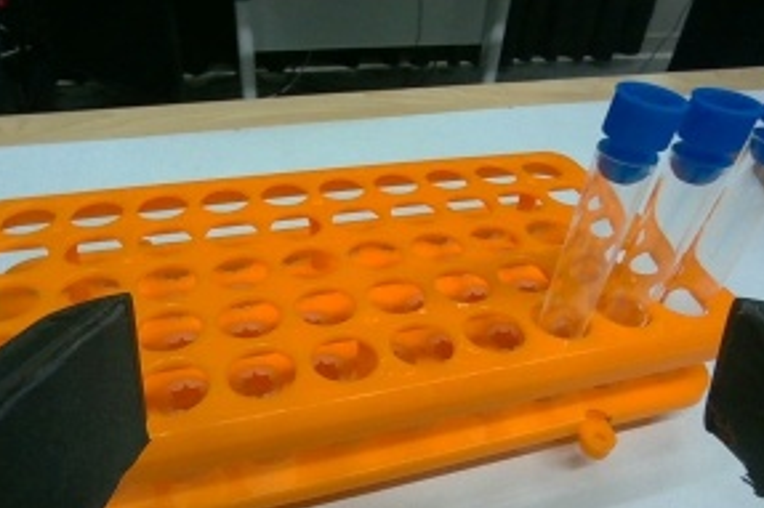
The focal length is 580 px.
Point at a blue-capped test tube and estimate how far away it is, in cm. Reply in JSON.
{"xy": [645, 110], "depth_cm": 12.6}
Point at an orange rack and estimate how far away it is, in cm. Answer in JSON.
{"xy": [355, 368], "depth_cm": 16.5}
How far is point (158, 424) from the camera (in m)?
0.138
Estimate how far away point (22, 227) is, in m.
0.206
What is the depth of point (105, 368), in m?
0.076
